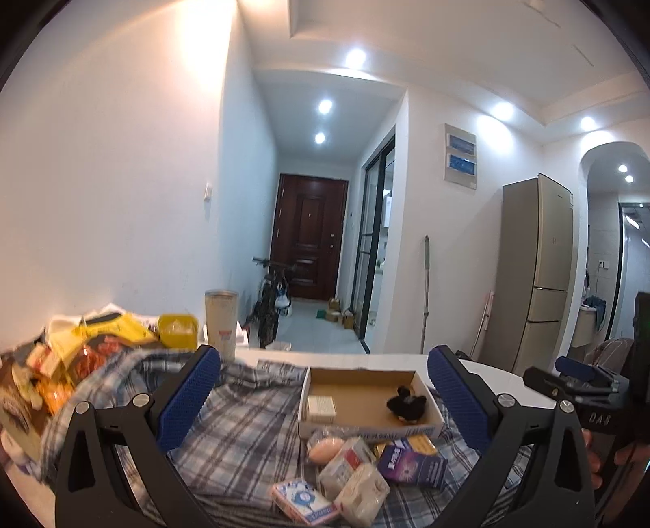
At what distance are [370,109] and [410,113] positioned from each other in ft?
2.118

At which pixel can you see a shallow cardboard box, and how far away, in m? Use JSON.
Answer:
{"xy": [366, 376], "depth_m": 0.501}

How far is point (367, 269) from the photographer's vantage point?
2.810 m

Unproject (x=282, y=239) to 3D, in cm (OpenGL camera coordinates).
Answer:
(-73.8, 60.1, -425.8)

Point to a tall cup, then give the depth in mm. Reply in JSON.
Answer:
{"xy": [220, 325], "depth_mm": 520}

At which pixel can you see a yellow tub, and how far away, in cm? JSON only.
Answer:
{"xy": [178, 331], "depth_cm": 49.5}

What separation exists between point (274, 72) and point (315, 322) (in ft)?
9.539

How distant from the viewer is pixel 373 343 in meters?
2.020

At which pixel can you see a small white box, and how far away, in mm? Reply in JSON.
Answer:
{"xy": [322, 406], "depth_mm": 353}

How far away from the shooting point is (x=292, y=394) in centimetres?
45.5

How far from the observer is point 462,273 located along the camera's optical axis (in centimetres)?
171.8

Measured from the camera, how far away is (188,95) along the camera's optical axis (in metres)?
0.776

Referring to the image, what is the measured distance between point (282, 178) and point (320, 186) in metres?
0.691

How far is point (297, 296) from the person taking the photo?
172.23 inches

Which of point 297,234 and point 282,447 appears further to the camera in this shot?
point 297,234

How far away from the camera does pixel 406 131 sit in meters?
1.616

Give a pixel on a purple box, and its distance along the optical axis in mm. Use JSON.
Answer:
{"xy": [414, 465], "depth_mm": 241}

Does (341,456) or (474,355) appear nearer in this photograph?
(341,456)

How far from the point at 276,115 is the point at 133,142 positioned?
231.0 centimetres

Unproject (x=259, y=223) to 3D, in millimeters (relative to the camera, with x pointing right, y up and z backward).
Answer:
(-832, 649, -3061)

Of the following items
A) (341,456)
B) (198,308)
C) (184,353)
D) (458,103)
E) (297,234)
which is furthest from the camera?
(297,234)

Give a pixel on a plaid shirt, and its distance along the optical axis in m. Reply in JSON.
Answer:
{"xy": [244, 427], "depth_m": 0.337}

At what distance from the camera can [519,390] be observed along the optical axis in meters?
0.465
